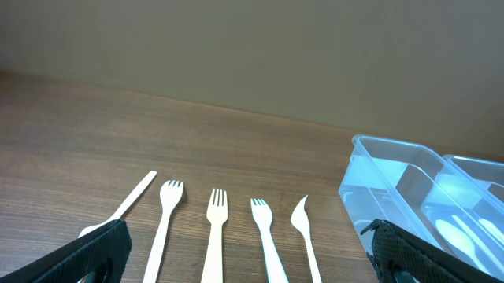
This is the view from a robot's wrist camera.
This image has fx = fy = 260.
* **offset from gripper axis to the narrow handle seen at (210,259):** Left by 1.7 inches and down by 6.1 inches.
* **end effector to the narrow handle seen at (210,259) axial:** 4.5 inches.
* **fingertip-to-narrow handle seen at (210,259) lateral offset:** Left by 1.7 inches.
